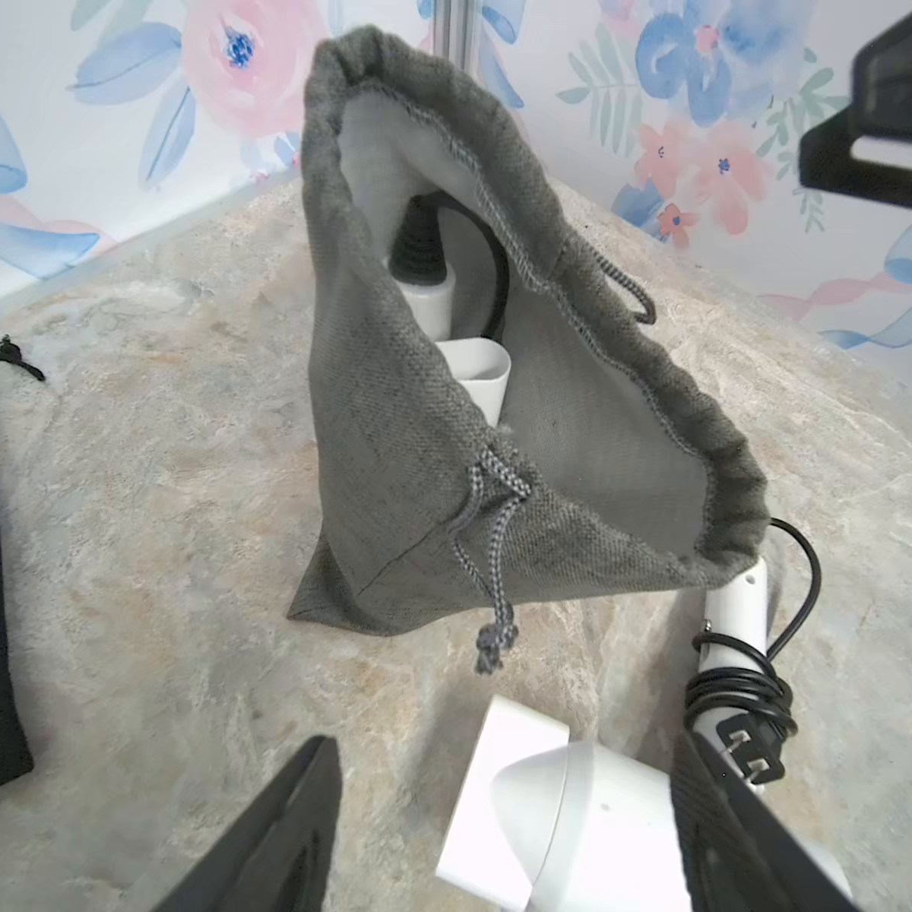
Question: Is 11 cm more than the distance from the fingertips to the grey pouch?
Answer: Yep.

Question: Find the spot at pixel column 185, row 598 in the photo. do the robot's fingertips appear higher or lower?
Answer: Lower.

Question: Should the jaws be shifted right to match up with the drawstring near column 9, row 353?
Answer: Nope.

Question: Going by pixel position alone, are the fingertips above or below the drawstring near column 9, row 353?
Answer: Below.

